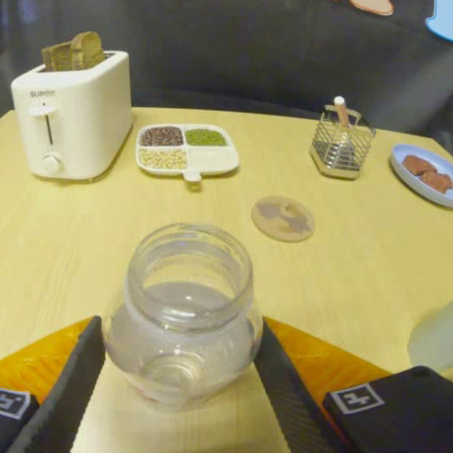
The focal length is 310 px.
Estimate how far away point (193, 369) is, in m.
0.108
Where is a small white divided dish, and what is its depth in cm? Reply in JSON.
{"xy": [209, 159], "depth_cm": 44.3}
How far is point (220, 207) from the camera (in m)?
0.383
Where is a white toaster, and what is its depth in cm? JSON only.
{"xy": [69, 102], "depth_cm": 31.7}
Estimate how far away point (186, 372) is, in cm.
10.8
